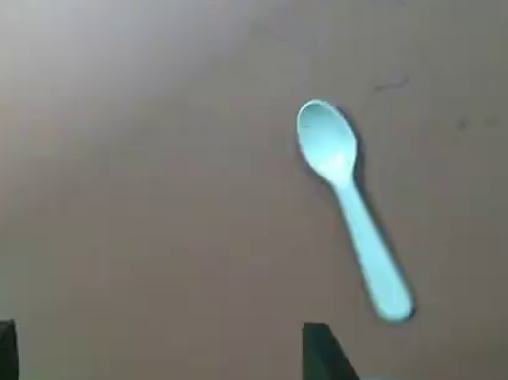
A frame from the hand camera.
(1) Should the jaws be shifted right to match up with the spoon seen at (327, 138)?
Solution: Yes
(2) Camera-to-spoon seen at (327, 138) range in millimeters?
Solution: 311 mm
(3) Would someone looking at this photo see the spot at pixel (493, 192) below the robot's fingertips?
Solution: No
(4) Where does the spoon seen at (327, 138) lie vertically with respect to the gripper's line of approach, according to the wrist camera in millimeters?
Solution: Up: 49 mm
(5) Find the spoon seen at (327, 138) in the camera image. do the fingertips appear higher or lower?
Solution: Lower
